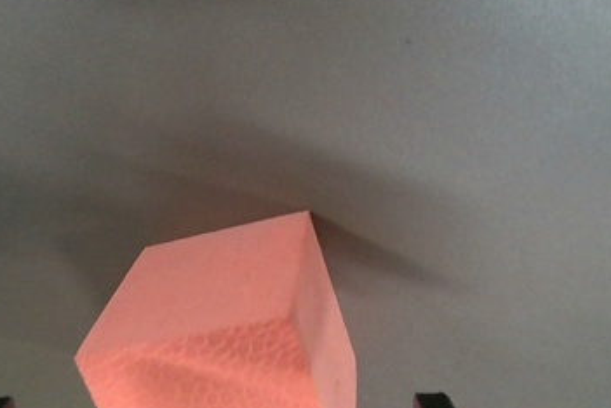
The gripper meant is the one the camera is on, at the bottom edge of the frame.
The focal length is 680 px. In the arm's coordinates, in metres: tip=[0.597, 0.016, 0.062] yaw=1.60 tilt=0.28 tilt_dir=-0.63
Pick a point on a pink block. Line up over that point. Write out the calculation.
Pink block: pixel (216, 360)
Where the gripper would land: (219, 397)
Error right in the image: about 0.000 m
Error up in the image: about 0.011 m
Image right, in the arm's axes = (cos(yaw), sin(yaw)) = (cos(1.60), sin(1.60)) = (-0.029, 1.000)
Image up, in the arm's axes = (-sin(yaw), cos(yaw)) = (-1.000, -0.029)
Move = error right * image right + error up * image up = 0.000 * (-0.029, 1.000) + 0.011 * (-1.000, -0.029) = (-0.011, 0.000) m
Goal = tip + move = (0.597, 0.016) + (-0.011, 0.000) = (0.586, 0.016) m
Distance to move = sqrt((-0.011)^2 + 0.000^2) = 0.011 m
Lined up to begin with (within 0.02 m)? 0.011 < 0.02, so yes
